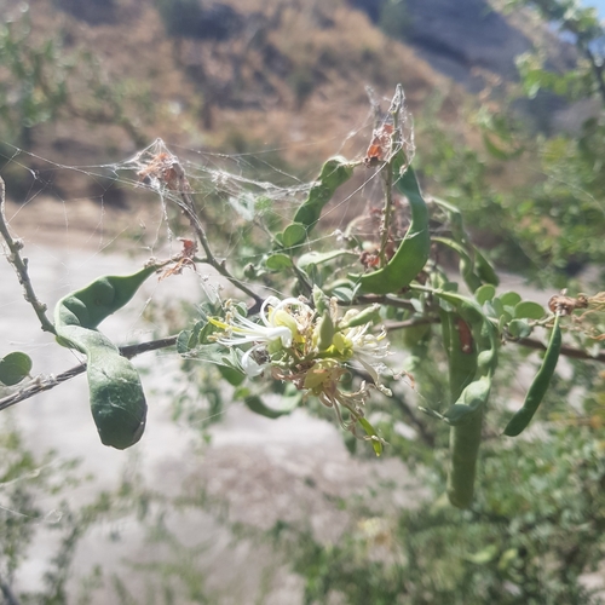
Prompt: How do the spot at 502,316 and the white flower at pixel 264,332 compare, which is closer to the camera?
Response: white flower at pixel 264,332

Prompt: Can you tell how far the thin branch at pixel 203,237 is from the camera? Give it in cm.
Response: 36.4

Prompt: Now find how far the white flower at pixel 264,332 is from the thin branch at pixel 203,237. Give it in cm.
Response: 6.4

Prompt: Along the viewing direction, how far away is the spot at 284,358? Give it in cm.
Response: 32.6

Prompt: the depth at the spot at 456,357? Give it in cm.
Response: 37.3

